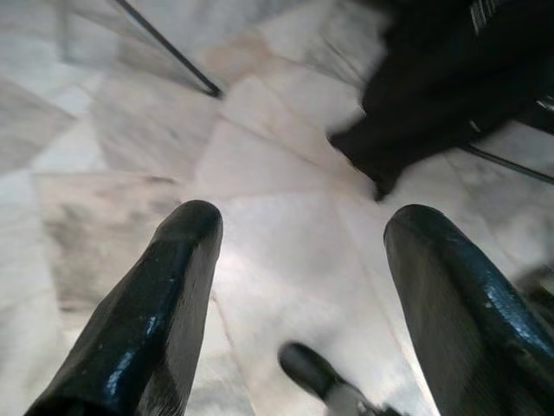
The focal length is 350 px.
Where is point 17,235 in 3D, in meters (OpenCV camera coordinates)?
(-0.559, 0.049, 0.736)

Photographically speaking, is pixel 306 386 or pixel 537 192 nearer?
pixel 306 386

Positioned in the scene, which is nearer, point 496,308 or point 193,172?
point 496,308

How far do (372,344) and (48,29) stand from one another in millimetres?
1082

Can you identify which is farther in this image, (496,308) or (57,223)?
(57,223)

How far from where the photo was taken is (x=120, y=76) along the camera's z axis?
85.3 cm

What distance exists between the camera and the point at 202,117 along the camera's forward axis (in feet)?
2.718

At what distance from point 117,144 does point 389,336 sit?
0.735 m

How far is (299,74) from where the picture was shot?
2.848 ft

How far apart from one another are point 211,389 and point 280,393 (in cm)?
12.9

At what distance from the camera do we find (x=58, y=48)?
862 mm

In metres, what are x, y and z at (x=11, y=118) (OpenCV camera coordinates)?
(-0.644, -0.228, 0.826)

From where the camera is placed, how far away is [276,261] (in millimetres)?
713

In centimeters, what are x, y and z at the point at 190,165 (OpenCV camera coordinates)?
(-19.8, -10.5, 78.8)

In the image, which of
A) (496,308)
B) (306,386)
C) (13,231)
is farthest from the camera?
(13,231)

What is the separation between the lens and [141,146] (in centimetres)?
80.6

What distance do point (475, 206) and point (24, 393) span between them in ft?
3.383

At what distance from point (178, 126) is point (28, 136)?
36.3cm

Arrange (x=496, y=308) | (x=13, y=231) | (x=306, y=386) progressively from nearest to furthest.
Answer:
1. (x=496, y=308)
2. (x=306, y=386)
3. (x=13, y=231)

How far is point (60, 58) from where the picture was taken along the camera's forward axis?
85.9 centimetres

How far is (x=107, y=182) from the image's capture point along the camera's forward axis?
77.8cm

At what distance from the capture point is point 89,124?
0.824 m

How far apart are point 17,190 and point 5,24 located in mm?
453
